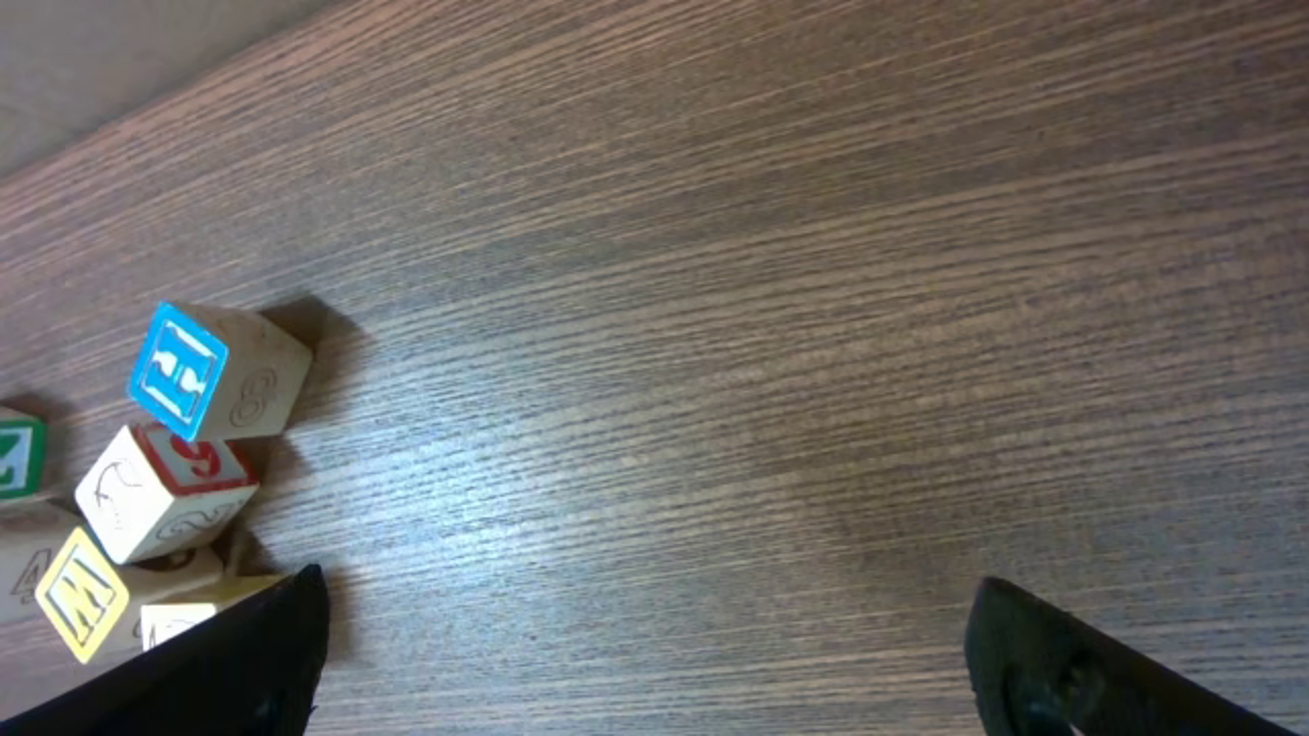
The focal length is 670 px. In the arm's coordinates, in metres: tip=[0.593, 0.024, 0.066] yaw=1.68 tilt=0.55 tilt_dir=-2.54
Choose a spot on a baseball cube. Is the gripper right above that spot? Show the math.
Baseball cube: pixel (93, 591)
Going straight down, the gripper lands at: (729, 520)
Offset right in the image ≈ -0.179 m
Offset up in the image ≈ -0.027 m
Image right, in the arm's axes = (cos(yaw), sin(yaw)) = (cos(1.68), sin(1.68)) = (-0.109, 0.994)
Image up, in the arm's axes = (-sin(yaw), cos(yaw)) = (-0.994, -0.109)
Move = offset right × image right + offset up × image up = -0.179 × (-0.109, 0.994) + (-0.027) × (-0.994, -0.109) = (0.046, -0.175) m
New position = tip + move = (0.593, 0.024) + (0.046, -0.175) = (0.639, -0.151) m
Length of the move = √(0.046² + (-0.175)²) = 0.181 m
Lined up (within 0.02 m)? 0.181 ≥ 0.02, so no
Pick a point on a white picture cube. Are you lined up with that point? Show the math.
White picture cube: pixel (37, 524)
Going straight down, the gripper lands at: (729, 520)
Offset right in the image ≈ -0.235 m
Offset up in the image ≈ -0.014 m
Image right, in the arm's axes = (cos(yaw), sin(yaw)) = (cos(1.68), sin(1.68)) = (-0.109, 0.994)
Image up, in the arm's axes = (-sin(yaw), cos(yaw)) = (-0.994, -0.109)
Move = offset right × image right + offset up × image up = -0.235 × (-0.109, 0.994) + (-0.014) × (-0.994, -0.109) = (0.040, -0.232) m
New position = tip + move = (0.593, 0.024) + (0.040, -0.232) = (0.633, -0.208) m
Length of the move = √(0.040² + (-0.232)²) = 0.235 m
Lined up (within 0.02 m)? 0.235 ≥ 0.02, so no
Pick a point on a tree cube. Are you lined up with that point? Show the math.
Tree cube: pixel (215, 381)
Going straight down, the gripper lands at: (729, 520)
Offset right in the image ≈ -0.135 m
Offset up in the image ≈ 0.034 m
Image right, in the arm's axes = (cos(yaw), sin(yaw)) = (cos(1.68), sin(1.68)) = (-0.109, 0.994)
Image up, in the arm's axes = (-sin(yaw), cos(yaw)) = (-0.994, -0.109)
Move = offset right × image right + offset up × image up = -0.135 × (-0.109, 0.994) + 0.034 × (-0.994, -0.109) = (-0.019, -0.138) m
New position = tip + move = (0.593, 0.024) + (-0.019, -0.138) = (0.574, -0.114) m
Length of the move = √((-0.019)² + (-0.138)²) = 0.139 m
Lined up (within 0.02 m)? 0.139 ≥ 0.02, so no
